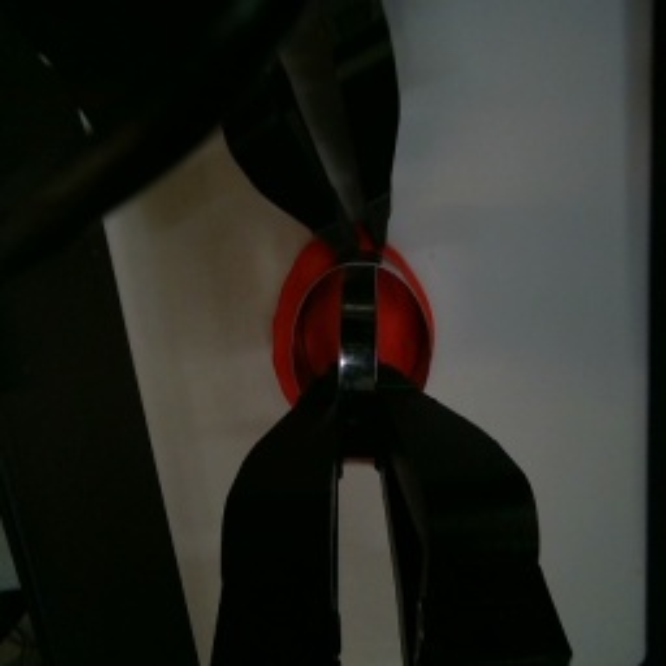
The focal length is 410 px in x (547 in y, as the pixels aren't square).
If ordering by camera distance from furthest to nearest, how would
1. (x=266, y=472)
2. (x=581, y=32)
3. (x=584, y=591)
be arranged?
(x=584, y=591) → (x=581, y=32) → (x=266, y=472)

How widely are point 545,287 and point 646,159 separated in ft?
0.18

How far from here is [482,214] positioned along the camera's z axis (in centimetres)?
18.0

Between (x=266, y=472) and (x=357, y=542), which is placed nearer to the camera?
(x=266, y=472)

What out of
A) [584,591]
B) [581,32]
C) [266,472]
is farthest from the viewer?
[584,591]

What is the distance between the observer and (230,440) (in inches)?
8.39

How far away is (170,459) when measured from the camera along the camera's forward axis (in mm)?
220

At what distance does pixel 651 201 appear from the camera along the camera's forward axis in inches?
6.80

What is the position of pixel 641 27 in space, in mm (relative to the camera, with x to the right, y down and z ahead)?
(123, -91, 162)

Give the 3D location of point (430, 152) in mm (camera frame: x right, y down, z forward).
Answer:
(42, -59, 176)

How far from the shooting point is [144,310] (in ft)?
0.67

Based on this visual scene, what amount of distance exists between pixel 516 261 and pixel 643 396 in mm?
80

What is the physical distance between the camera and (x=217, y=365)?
0.20 metres

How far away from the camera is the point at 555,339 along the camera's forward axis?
188 mm

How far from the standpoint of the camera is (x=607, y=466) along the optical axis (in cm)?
19.8

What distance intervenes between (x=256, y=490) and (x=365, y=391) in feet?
0.15

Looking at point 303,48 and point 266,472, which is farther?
point 303,48

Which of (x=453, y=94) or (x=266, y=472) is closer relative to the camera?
(x=266, y=472)

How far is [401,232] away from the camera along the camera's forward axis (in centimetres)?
18.4

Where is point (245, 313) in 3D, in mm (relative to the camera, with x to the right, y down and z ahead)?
(-42, -7, 199)

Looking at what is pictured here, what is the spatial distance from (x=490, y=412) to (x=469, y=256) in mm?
59

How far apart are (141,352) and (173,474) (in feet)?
0.17

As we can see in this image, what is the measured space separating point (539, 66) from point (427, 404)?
0.13 m
